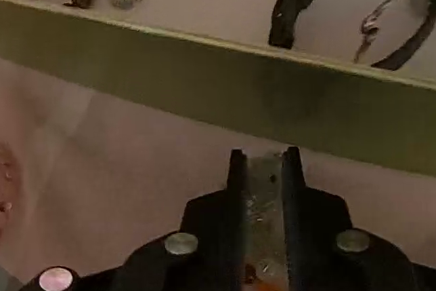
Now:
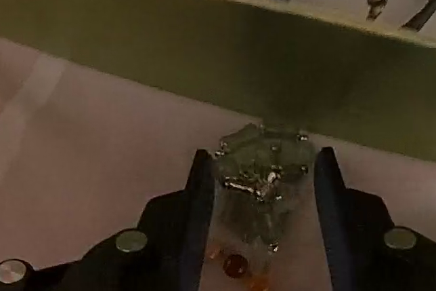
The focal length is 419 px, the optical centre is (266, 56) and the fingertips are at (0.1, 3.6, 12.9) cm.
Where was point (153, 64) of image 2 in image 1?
[169, 94]
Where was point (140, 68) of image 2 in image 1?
[159, 98]
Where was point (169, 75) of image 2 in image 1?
[185, 104]
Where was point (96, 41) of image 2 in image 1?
[117, 74]
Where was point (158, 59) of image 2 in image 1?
[172, 90]
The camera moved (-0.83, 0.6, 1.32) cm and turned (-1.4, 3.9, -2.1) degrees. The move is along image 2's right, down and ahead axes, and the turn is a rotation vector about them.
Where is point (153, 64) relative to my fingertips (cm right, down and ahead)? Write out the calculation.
Match in image 1: (169, 94)
Lens distortion: too large to triangulate
Estimated depth ≈ 12.5 cm
Right of the camera = (x − centre x) × depth ÷ focal length = (153 − 266) × 12.5 ÷ 419 = -3.4 cm
Down from the camera = (y − centre y) × depth ÷ focal length = (64 − 56) × 12.5 ÷ 419 = 0.2 cm
Offset = (right, down, depth) − fingertips = (-3.4, 0.2, 12.5) − (0.1, 3.6, 12.9) = (-3.5, -3.4, -0.4) cm
Would closing now pinch that exact spot? no
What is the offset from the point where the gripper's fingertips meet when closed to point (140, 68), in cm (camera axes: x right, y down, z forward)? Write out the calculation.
Match in image 1: (159, 98)
Lens distortion: small
Without the rotation = (159, 98) rotated by (1.4, -3.9, 2.1) degrees = (127, 84)
Disparity in y = 84 − 68 = 16 px
Pixels from centre = 84 − 56 = 28 px
Depth = (focal length × move down − pixels from centre × move ahead) ÷ disparity = (419 × 0.6 − 28 × 1.32) ÷ 16 = (251.4 − 36.96) ÷ 16 = 214.44 ÷ 16 = 13.4 cm
Right of the camera ≈ -4.2 cm
Down from the camera ≈ 0.4 cm
Offset = (right, down, depth) − fingertips = (-4.2, 0.4, 13.4) − (0.1, 3.6, 12.9) = (-4.3, -3.2, 0.5) cm
Would closing now pinch that exact spot? no
